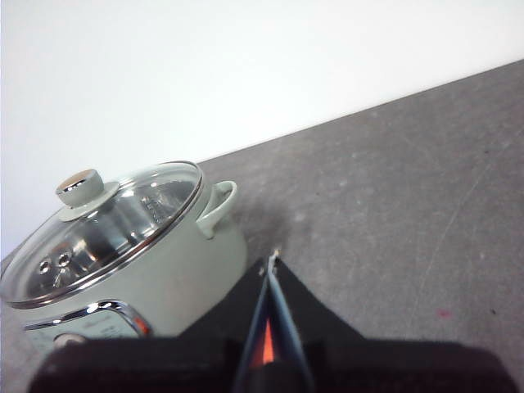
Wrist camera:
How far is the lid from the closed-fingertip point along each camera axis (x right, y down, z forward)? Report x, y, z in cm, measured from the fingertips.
[-23.3, 4.4, 25.8]
